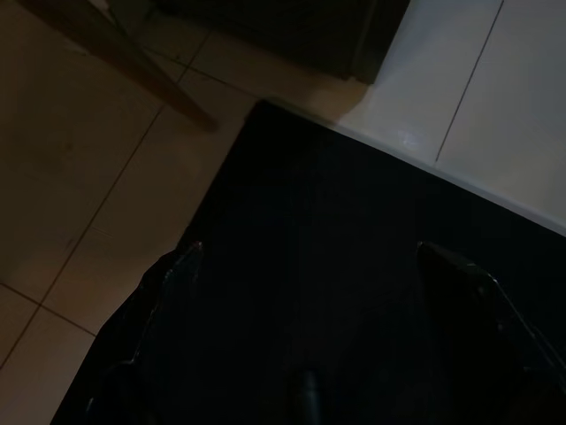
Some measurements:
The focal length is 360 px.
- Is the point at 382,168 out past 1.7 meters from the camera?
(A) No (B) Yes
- A
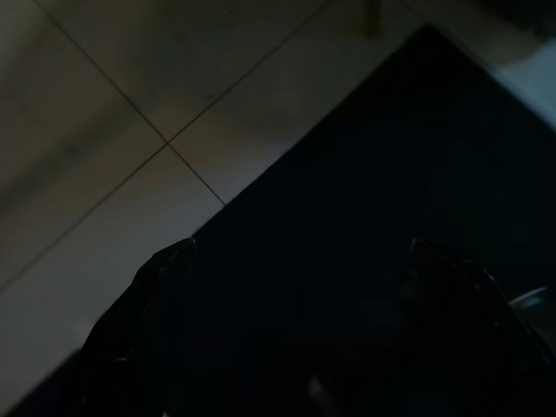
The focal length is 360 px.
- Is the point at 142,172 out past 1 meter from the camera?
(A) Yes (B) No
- B
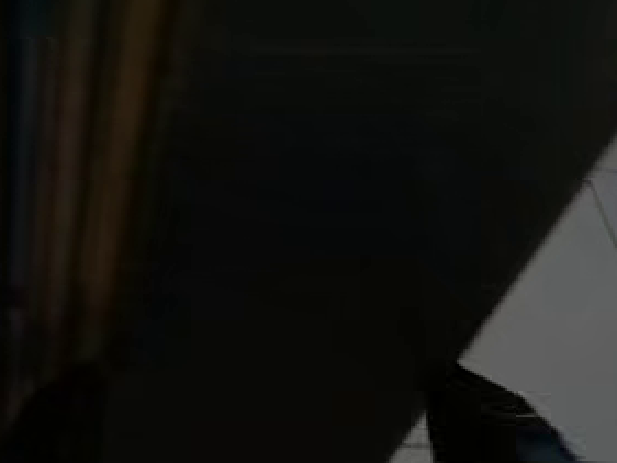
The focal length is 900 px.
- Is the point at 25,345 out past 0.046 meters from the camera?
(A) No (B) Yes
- B
